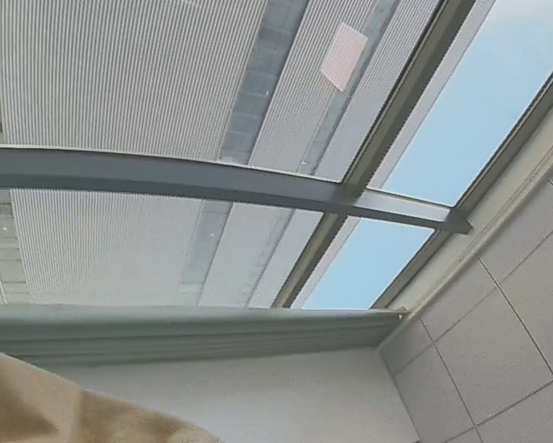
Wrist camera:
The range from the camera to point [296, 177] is 66.8 in.
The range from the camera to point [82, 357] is 64.2 in.
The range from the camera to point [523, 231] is 71.1 in.
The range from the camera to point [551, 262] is 64.5 in.
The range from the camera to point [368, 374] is 96.5 in.
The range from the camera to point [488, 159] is 77.5 in.
